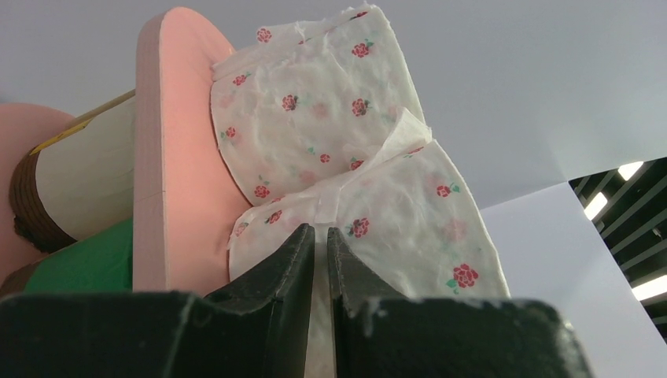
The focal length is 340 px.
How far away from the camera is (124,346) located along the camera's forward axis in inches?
1.20

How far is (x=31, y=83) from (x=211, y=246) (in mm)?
458

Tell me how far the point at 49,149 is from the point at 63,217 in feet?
0.159

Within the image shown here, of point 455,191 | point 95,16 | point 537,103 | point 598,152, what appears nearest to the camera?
point 455,191

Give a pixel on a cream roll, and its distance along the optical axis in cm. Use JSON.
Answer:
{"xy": [86, 180], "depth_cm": 22.2}

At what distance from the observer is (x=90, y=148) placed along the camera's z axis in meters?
0.221

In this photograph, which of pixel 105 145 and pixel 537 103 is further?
pixel 537 103

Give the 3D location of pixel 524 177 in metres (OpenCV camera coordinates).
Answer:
(0.525, -0.043, 0.921)

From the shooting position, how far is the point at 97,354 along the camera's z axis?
3.0 centimetres

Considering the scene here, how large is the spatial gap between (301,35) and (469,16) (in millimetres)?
387

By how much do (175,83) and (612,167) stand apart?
1184 mm

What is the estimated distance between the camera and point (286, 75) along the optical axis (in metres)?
0.190

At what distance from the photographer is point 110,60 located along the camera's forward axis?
428mm

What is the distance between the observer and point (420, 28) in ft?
1.590

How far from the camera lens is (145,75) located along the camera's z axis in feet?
0.557

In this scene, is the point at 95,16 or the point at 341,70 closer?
the point at 341,70

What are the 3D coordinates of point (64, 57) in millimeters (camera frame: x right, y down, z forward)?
(-327, -166, 412)

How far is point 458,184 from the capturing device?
0.501 ft
